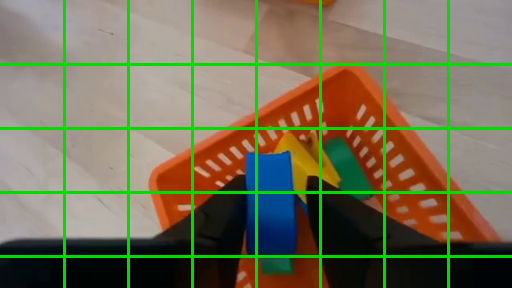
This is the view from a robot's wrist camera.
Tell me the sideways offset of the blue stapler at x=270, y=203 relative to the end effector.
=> Left 5 mm.
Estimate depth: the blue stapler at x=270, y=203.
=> 86 mm.
